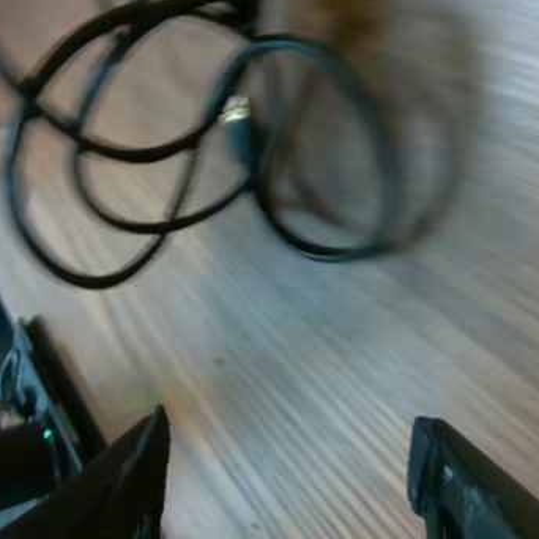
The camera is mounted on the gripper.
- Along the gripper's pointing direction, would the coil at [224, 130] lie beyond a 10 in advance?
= no
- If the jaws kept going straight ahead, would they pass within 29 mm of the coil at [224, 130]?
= no
